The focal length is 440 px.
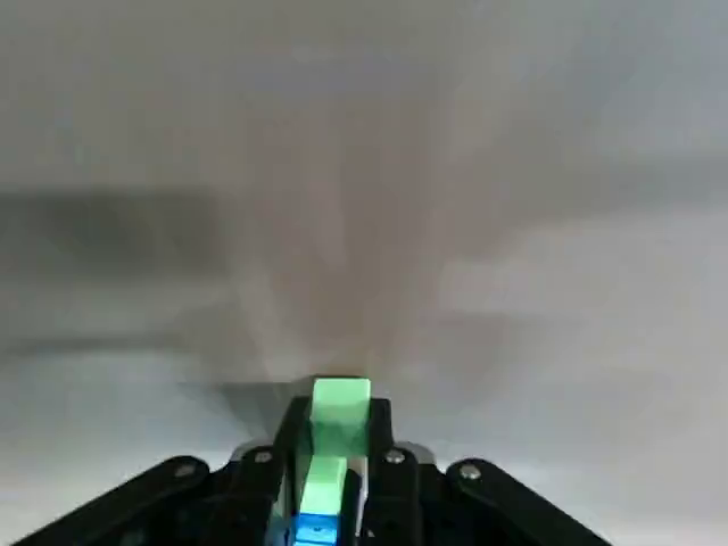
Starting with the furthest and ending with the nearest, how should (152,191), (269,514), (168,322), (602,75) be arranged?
1. (168,322)
2. (152,191)
3. (602,75)
4. (269,514)

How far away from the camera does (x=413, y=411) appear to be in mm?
171

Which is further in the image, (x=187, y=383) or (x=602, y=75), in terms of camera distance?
(x=187, y=383)

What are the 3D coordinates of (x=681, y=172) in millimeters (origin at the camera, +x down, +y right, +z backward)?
(-30, 88, -122)

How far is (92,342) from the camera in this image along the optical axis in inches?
6.42

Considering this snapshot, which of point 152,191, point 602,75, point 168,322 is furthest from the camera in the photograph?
point 168,322

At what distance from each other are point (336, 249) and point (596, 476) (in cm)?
14.7

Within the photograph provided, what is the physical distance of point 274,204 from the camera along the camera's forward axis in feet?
0.431

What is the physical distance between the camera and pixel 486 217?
130mm

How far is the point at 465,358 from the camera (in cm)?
15.6

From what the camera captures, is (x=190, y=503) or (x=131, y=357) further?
(x=131, y=357)

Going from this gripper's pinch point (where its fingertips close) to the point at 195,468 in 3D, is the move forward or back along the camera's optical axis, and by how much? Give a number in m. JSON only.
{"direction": "back", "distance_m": 0.051}

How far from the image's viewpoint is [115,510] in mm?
89

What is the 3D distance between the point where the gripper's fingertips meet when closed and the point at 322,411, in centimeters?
1.1

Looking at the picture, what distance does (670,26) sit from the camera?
0.105 m

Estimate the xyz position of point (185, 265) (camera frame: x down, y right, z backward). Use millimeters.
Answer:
(-4, -59, -144)

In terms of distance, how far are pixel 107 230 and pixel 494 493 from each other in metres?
0.134

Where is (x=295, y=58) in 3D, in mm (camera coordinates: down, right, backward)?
(-56, -18, -112)

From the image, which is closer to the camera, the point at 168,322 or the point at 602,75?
the point at 602,75

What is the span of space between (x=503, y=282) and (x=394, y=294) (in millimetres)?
35

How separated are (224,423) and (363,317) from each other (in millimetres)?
79

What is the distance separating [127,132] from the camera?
0.124 meters

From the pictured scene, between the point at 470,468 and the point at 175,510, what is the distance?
6.7 cm

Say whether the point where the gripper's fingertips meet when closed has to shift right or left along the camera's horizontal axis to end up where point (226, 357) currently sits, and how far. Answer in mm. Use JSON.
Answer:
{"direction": "left", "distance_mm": 43}

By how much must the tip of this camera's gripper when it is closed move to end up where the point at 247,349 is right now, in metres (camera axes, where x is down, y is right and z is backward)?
(-0.025, -0.034, -0.003)

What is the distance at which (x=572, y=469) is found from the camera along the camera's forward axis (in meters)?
0.182
